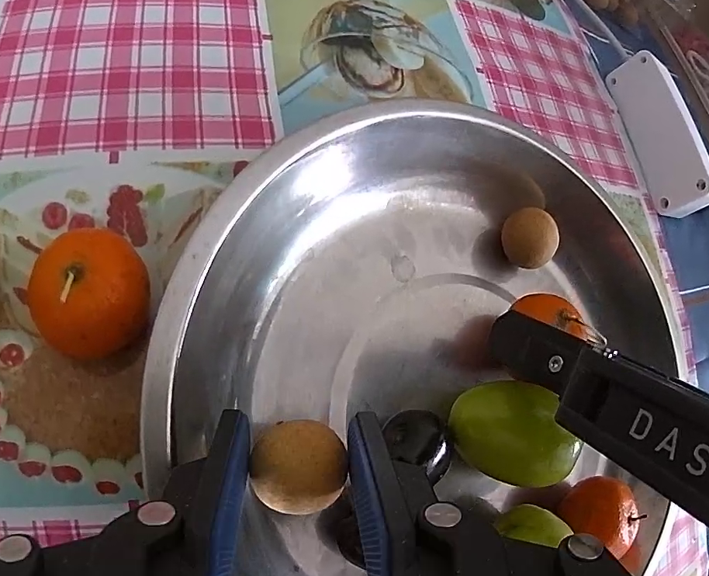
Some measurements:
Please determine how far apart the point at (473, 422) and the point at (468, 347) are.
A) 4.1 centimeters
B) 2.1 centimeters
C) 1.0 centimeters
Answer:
A)
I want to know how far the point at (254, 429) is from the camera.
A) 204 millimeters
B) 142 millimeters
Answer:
B)
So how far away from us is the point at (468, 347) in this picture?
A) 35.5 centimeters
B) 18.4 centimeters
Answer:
B)
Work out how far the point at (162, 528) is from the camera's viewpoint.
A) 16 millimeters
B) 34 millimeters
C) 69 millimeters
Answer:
C)
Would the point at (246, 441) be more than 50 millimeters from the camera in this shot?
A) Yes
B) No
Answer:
A)
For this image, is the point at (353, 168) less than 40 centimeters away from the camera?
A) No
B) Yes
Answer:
B)
